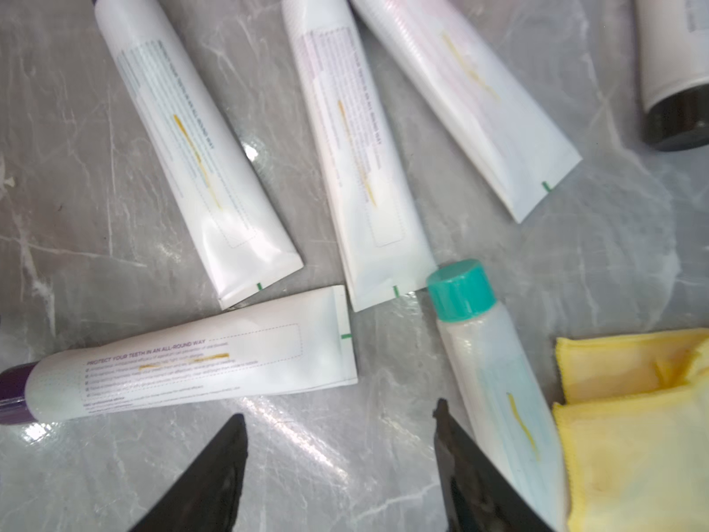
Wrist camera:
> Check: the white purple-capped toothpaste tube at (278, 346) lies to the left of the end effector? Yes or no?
yes
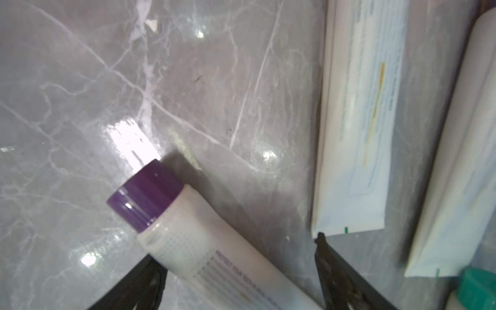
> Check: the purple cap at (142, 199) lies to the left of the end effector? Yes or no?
yes
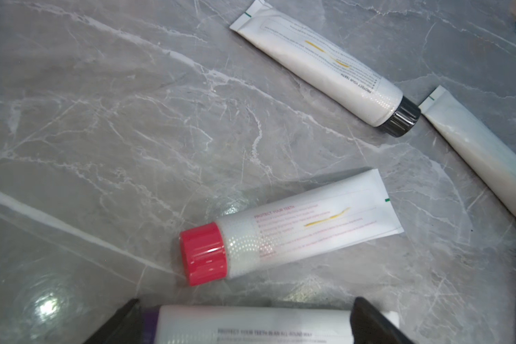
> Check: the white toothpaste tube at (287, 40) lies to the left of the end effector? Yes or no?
no
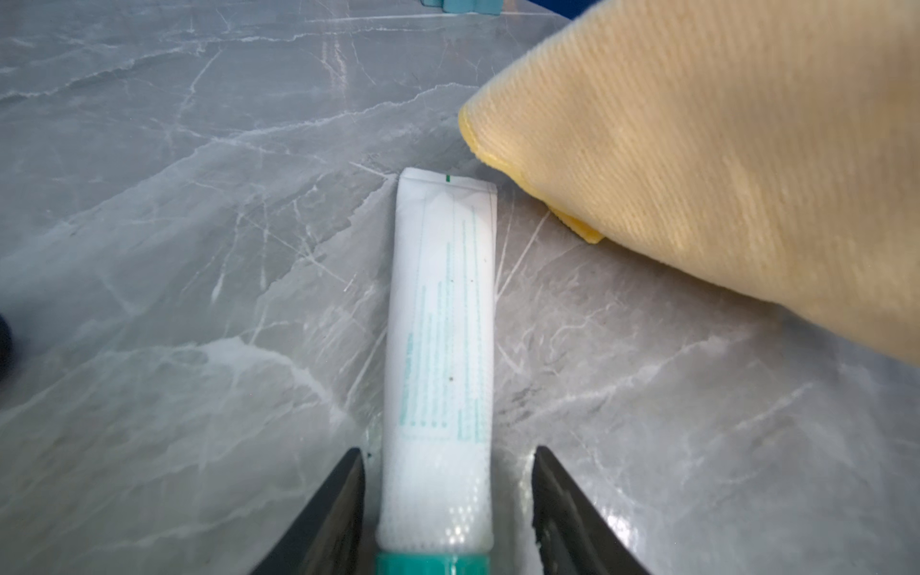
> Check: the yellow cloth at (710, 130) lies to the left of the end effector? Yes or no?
no
